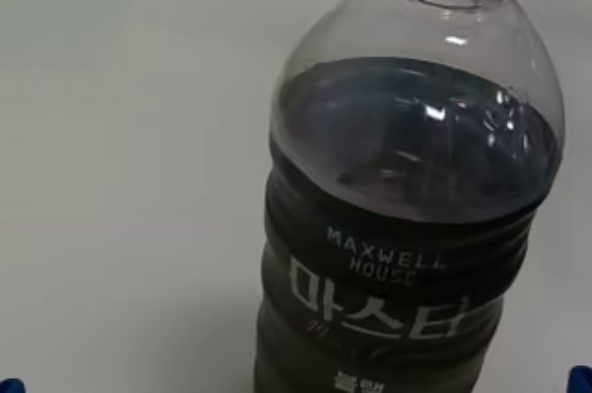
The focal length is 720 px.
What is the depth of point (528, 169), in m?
0.153
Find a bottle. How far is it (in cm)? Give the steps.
Pixel: (410, 206)
Endpoints: (271, 156), (555, 174)
Apparent size = sqrt((555 - 271)^2 + (174 - 156)^2) = 285 px
Actual size ≈ 6.4 cm
Depth = focal length * actual size / apparent size = 720 * 6.4 / 285 = 16.2 cm
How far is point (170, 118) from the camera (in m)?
0.374
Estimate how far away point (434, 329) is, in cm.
17.1
